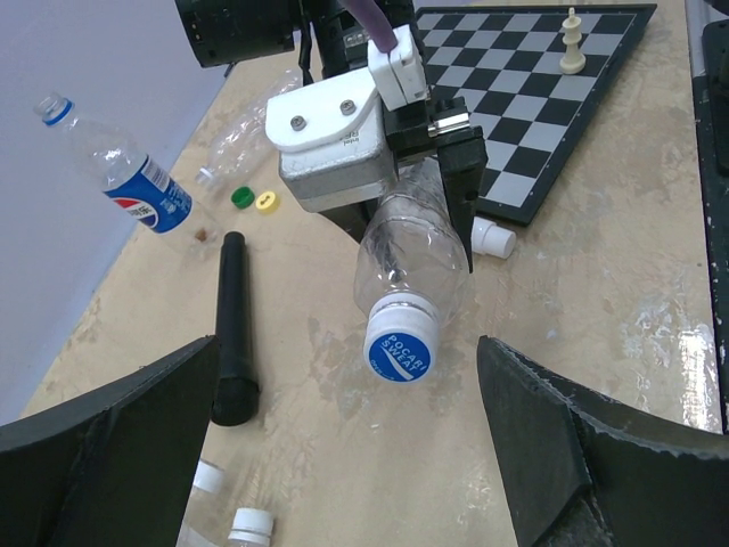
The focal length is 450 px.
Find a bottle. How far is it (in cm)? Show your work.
Location: (105, 150)
Opposite edges: (48, 97), (206, 253)
Size in pixels = √((206 - 48)² + (253 - 97)²) = 222 px
Physical size ≈ 22.6 cm
Depth = focal length × physical size / size in pixels = 450 × 22.6 / 222 = 45.8 cm
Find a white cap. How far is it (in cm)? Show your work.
Location: (403, 327)
Opposite edges: (395, 381), (409, 293)
Size in pixels = √((409 - 395)² + (381 - 293)²) = 89 px
Physical size ≈ 3.6 cm
Depth = focal length × physical size / size in pixels = 450 × 3.6 / 89 = 18.2 cm
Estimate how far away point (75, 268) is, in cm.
62.2
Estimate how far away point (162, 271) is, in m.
0.584
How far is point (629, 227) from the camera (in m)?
0.380
